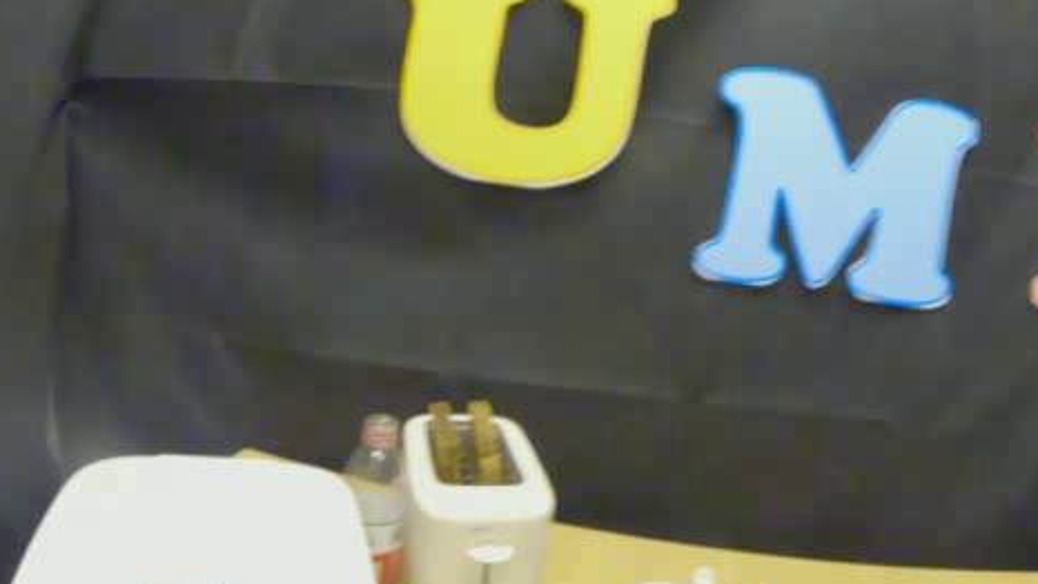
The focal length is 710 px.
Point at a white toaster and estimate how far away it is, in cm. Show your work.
Pixel: (480, 527)
Opposite edges: (406, 523), (551, 523)
Size in the image = 551 − 406 = 145 px
Real size ≈ 14.5 cm
Distance from the camera = focal length × real size ÷ size in the image = 710 × 14.5 ÷ 145 = 71.0 cm
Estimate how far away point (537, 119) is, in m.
0.95
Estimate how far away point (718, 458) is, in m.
1.02
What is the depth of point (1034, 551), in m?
0.98
